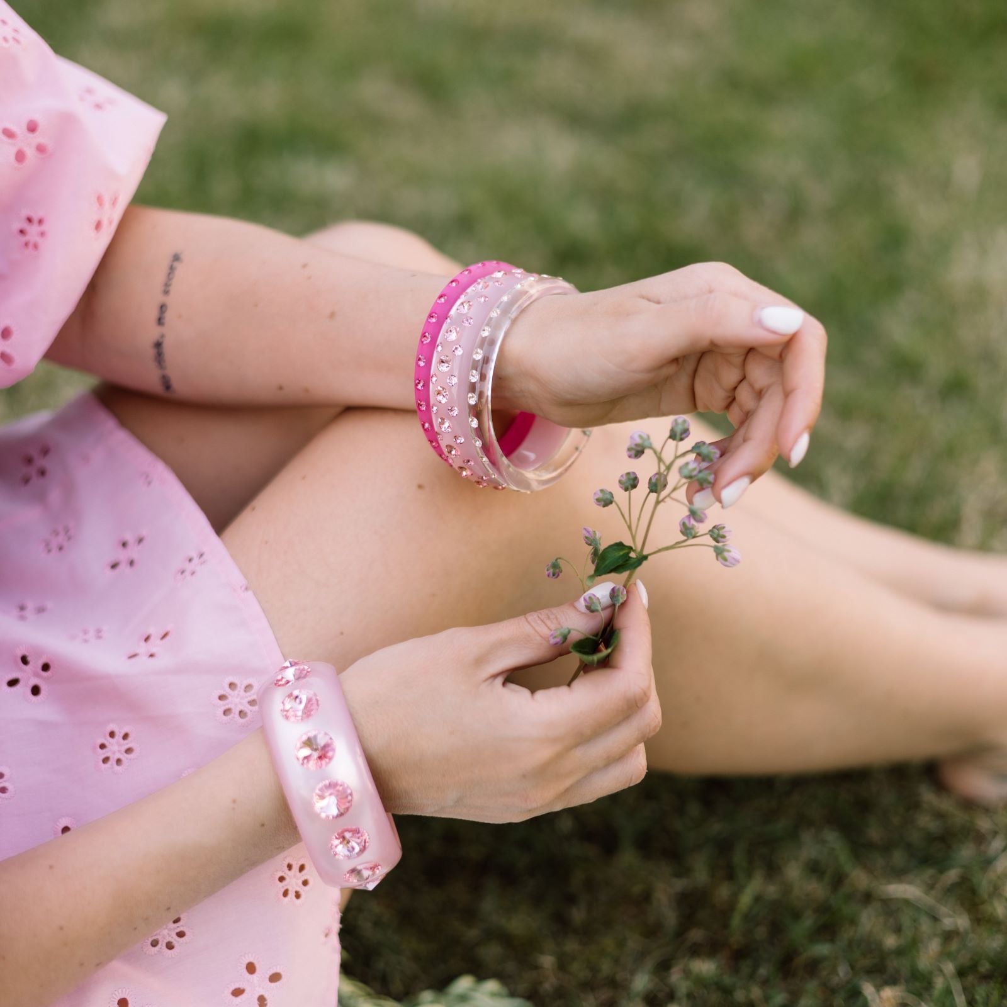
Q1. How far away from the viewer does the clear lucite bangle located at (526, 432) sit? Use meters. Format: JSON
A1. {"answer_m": 0.622}

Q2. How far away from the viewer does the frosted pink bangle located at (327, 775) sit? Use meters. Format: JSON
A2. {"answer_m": 0.536}

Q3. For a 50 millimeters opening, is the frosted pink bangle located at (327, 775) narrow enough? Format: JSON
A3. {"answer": true}

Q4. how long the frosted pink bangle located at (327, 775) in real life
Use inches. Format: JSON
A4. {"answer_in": 3.0}

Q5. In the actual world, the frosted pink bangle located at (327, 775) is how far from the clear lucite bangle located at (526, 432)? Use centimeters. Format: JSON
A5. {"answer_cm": 15.6}

